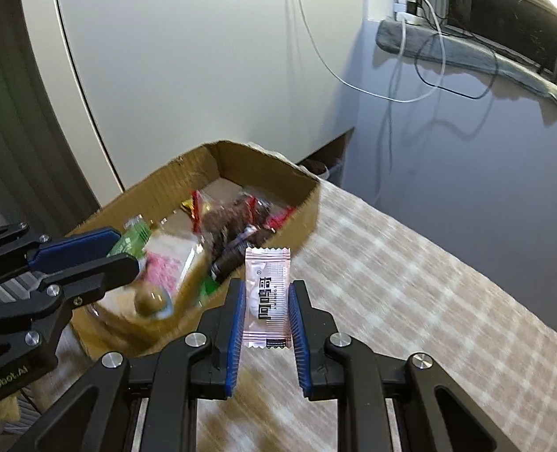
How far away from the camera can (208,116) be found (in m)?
0.379

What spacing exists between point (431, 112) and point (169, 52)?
22.66 inches

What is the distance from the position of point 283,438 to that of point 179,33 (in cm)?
44.1

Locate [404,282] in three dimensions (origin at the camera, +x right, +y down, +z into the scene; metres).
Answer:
(0.128, 0.058, 0.252)

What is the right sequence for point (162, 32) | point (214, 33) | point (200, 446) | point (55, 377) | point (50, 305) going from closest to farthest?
1. point (50, 305)
2. point (200, 446)
3. point (55, 377)
4. point (162, 32)
5. point (214, 33)

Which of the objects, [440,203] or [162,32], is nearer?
[162,32]

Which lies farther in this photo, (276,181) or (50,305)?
(276,181)

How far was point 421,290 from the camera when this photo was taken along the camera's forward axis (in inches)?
9.64

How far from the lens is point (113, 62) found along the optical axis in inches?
9.00

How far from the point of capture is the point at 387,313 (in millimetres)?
232

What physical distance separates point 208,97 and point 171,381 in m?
0.387

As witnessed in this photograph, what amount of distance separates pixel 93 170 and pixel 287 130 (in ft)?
1.239

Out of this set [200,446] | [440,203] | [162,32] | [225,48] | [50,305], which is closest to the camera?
[50,305]

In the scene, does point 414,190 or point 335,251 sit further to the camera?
point 414,190

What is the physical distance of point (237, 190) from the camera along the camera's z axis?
1.146 ft

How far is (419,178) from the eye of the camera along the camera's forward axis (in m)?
0.672

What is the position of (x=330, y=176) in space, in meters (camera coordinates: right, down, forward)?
(0.160, -0.152, 0.821)

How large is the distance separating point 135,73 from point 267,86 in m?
0.239

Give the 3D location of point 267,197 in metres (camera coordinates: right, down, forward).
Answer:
(-0.013, -0.034, 0.325)

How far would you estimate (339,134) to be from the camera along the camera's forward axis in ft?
2.269

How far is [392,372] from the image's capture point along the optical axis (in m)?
0.067

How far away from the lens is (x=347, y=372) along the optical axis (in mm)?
67

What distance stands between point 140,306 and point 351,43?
659 millimetres
